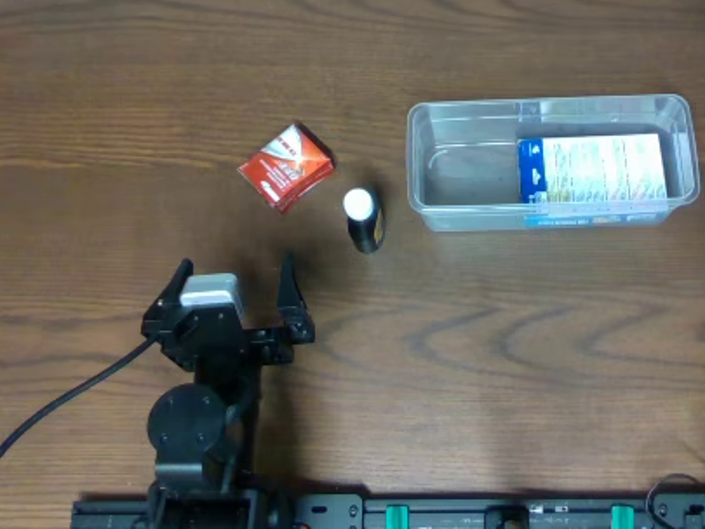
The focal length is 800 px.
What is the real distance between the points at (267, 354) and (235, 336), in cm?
4.1
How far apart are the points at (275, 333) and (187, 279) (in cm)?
12.7
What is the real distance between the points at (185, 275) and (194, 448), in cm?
21.2
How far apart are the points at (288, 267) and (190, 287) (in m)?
0.103
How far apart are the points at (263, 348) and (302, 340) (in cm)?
5.0
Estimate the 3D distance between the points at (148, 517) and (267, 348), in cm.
16.2
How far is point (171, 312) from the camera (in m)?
0.712
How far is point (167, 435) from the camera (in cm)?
58.2
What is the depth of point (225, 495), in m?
0.637
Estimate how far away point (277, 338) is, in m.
0.689
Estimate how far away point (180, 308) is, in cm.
75.2
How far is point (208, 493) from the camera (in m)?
0.631
